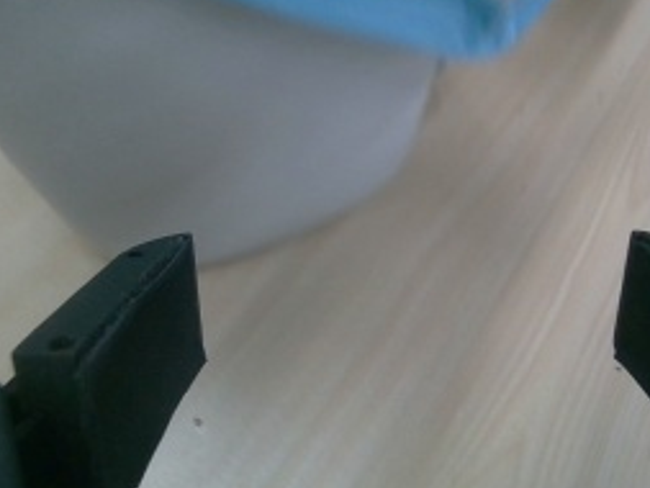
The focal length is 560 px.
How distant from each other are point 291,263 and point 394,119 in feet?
0.272

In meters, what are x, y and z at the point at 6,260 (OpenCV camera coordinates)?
(-0.146, 0.008, 0.264)

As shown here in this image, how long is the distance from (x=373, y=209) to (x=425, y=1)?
0.478 ft

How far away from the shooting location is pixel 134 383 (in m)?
0.076

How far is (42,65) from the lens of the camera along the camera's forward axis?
142 mm

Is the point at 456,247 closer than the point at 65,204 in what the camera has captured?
No

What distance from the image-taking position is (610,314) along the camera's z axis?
0.257 m

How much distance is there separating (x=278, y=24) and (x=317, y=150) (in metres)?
0.070

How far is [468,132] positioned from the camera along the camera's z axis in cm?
30.5

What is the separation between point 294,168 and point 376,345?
0.088m

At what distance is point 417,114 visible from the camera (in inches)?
10.06

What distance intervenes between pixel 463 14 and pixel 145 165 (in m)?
0.111

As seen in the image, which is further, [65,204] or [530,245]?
[530,245]

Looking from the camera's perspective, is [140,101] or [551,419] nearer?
[140,101]

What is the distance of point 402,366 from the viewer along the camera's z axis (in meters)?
0.245

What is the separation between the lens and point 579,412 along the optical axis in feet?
0.775

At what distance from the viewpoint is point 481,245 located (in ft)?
0.896

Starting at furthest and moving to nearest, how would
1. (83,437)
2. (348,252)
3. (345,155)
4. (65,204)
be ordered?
(348,252), (345,155), (65,204), (83,437)

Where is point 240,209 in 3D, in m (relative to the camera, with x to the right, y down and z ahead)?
(-0.034, -0.014, 0.230)

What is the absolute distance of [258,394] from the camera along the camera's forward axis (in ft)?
0.782

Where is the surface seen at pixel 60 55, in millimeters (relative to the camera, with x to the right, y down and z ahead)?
(-65, -47, 140)

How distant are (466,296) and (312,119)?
11.7 centimetres

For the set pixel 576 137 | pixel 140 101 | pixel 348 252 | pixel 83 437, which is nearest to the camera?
pixel 83 437
